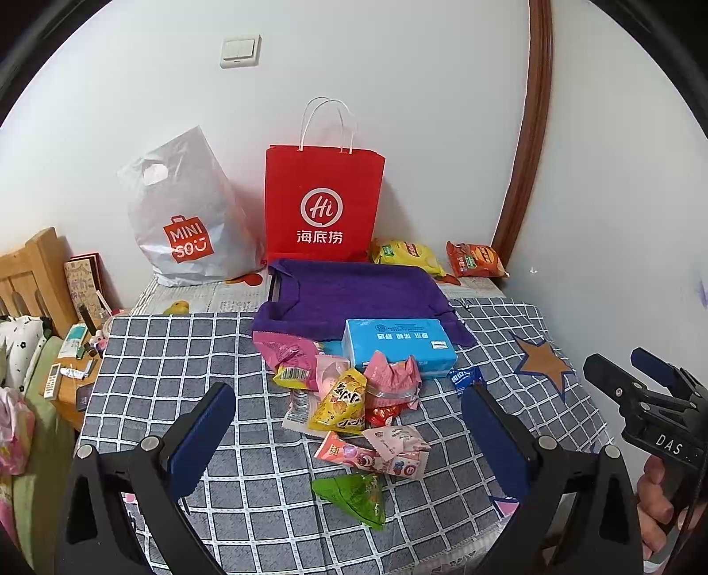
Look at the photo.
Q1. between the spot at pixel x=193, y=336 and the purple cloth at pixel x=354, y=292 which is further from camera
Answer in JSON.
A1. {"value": "purple cloth at pixel x=354, y=292"}

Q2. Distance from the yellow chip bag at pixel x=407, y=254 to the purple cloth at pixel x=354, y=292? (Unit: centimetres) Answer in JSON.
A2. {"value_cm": 19.0}

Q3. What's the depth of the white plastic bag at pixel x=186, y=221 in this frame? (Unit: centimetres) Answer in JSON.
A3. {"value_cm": 42.3}

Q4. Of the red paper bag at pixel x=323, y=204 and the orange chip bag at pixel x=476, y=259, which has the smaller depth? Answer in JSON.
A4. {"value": "red paper bag"}

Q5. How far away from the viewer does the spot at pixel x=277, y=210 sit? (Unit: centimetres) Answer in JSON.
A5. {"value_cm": 50.5}

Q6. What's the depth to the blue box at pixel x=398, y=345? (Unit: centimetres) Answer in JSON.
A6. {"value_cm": 37.3}

